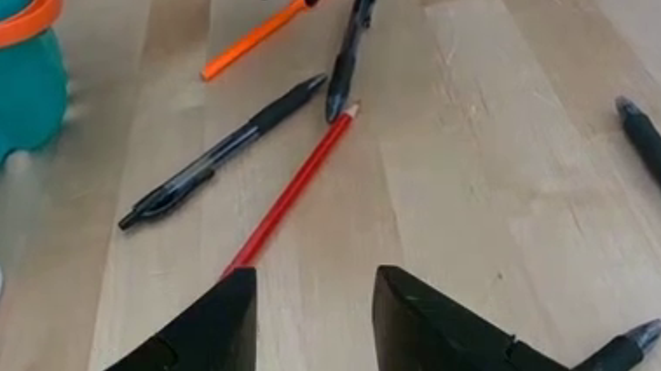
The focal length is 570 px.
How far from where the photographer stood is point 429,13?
0.367m

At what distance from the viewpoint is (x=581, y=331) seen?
22.6cm

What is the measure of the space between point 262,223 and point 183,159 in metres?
0.069

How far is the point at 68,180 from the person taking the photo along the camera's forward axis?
0.306 m

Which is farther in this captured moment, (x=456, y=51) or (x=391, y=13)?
(x=391, y=13)

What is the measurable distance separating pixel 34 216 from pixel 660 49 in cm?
34.9

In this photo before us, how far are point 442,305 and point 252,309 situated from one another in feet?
0.097

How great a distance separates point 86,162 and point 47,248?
59 millimetres

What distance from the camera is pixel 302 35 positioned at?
36.9cm

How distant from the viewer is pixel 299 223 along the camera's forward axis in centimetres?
27.2

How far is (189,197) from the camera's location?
0.950 ft

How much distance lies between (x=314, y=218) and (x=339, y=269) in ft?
0.101

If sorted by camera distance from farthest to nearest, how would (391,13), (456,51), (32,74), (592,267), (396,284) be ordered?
(391,13) > (456,51) > (32,74) > (592,267) > (396,284)

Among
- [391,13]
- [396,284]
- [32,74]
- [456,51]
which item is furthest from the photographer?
[391,13]

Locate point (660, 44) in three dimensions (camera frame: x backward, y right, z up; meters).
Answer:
(-0.325, 0.176, 0.076)

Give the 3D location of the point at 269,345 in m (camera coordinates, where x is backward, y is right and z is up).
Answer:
(-0.232, -0.026, -0.067)

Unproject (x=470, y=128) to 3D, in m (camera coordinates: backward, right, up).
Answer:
(-0.300, 0.070, 0.029)

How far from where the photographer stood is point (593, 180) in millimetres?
271

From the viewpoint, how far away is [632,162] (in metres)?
0.275

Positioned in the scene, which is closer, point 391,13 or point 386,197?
point 386,197

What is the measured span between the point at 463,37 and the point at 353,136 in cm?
10.0

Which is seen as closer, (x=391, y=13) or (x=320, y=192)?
(x=320, y=192)

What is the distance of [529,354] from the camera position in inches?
2.92
